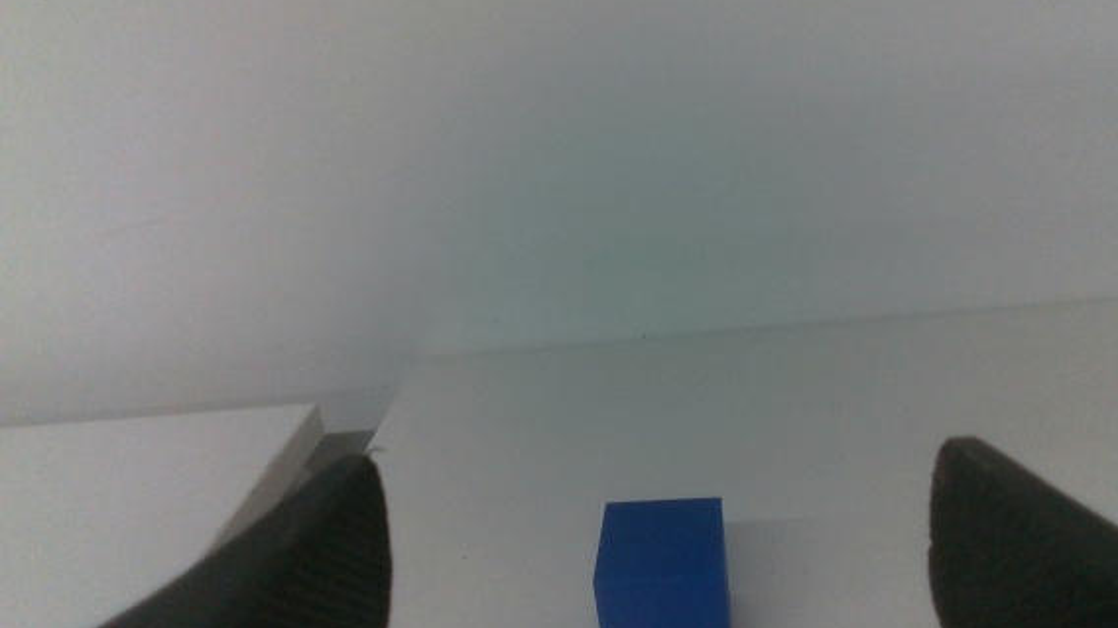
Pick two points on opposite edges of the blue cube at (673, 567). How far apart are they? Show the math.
Physical size ≈ 5.0 cm
Opposite edges: (595, 567), (725, 567)
Size in the image = 725 − 595 = 130 px
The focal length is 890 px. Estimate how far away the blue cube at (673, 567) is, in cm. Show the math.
Distance = focal length × physical size / size in the image = 890 × 5.0 / 130 = 34.2 cm
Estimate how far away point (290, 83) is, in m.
0.587
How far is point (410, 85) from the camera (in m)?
0.585
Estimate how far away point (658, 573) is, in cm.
33.6
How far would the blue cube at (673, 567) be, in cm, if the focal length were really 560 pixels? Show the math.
Distance = focal length × physical size / size in the image = 560 × 5.0 / 130 = 21.5 cm
